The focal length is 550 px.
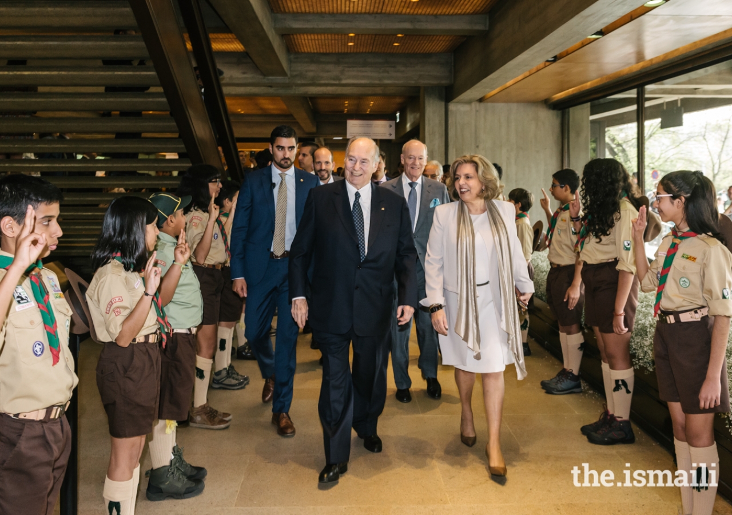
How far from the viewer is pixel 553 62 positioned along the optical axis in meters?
7.39

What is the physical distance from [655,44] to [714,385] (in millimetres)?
5195

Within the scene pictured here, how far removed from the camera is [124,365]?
227 centimetres

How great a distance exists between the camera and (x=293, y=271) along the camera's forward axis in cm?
306

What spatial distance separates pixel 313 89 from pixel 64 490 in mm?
9987

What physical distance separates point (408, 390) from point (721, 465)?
2112 millimetres

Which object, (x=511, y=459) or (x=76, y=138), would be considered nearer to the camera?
(x=511, y=459)

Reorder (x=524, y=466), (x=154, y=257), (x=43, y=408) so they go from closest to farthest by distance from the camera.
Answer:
1. (x=43, y=408)
2. (x=154, y=257)
3. (x=524, y=466)

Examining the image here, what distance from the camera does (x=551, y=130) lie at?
10.8 metres

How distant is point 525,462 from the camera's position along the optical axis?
3.26m

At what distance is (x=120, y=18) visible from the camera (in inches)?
171

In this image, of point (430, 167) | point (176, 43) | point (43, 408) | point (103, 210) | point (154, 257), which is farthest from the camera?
point (430, 167)

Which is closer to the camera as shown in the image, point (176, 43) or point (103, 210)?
point (176, 43)

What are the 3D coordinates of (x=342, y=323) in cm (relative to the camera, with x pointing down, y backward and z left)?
(36, -298, 13)

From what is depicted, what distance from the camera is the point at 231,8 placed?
21.6 ft

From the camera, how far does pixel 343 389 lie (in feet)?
9.93

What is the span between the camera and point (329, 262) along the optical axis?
3.02 metres

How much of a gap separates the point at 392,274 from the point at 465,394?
91 centimetres

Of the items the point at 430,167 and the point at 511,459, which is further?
the point at 430,167

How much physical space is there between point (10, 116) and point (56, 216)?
348cm

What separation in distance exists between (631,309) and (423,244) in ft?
5.08

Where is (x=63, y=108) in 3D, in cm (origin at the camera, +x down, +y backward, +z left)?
(-122, -448, 248)

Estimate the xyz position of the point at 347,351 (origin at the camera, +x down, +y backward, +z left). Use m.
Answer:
(0.53, -3.10, 0.11)
